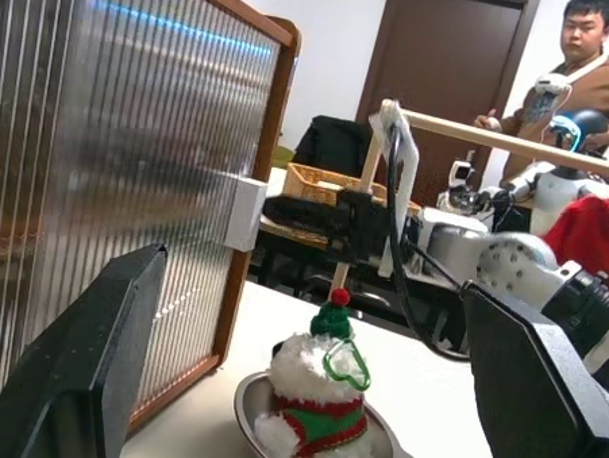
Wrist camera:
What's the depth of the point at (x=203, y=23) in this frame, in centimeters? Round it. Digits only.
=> 31
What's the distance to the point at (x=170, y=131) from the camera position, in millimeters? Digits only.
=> 314
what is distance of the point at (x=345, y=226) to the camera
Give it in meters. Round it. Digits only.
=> 0.43
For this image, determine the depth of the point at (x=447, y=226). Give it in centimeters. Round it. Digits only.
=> 42
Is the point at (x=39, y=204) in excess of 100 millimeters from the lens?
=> yep
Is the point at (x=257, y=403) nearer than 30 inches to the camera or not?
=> yep
